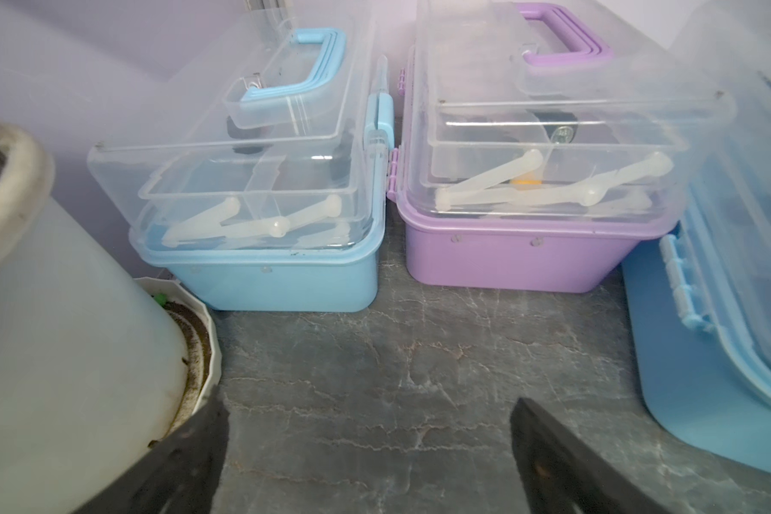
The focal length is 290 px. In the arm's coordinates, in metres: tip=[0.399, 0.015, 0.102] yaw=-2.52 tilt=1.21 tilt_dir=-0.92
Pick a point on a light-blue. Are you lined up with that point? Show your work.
Light-blue: pixel (268, 275)
Where the gripper would land if lowered straight down: (372, 464)
Error right in the picture ≈ -0.063 m
Error up in the picture ≈ 0.088 m
Picture right, in the arm's axes = (cos(yaw), sin(yaw)) = (cos(-2.52), sin(-2.52)) = (-0.813, -0.582)
Picture up, in the arm's axes = (-sin(yaw), cos(yaw)) = (0.582, -0.813)
Move = error right × picture right + error up × picture up = -0.063 × (-0.813, -0.582) + 0.088 × (0.582, -0.813) = (0.102, -0.035) m
New position = tip + move = (0.399, 0.015) + (0.102, -0.035) = (0.501, -0.020) m
Distance to move = √(0.102² + (-0.035)²) = 0.108 m
Lined up (within 0.02 m)? 0.108 ≥ 0.02, so no
